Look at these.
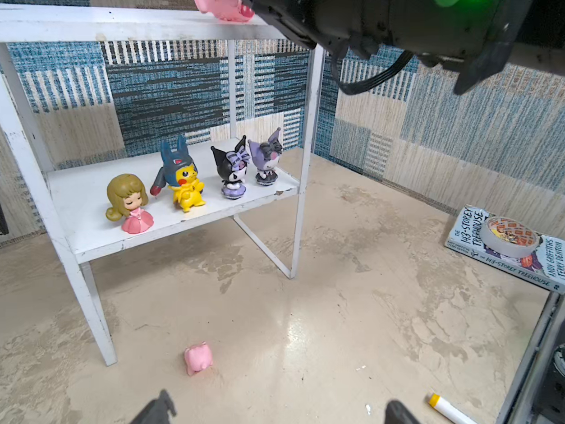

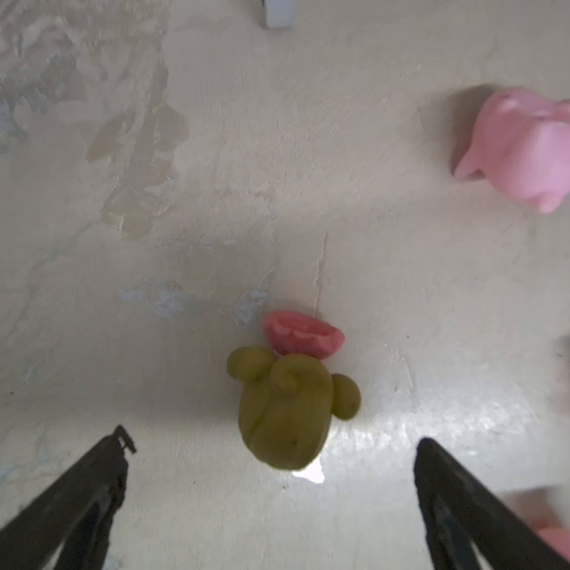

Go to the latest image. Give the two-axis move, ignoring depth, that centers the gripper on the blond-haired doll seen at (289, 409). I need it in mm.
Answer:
right by 8 mm, up by 0 mm
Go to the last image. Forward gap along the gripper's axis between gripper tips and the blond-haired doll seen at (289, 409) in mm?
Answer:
approx. 17 mm
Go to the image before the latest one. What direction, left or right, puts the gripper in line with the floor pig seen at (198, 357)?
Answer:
left
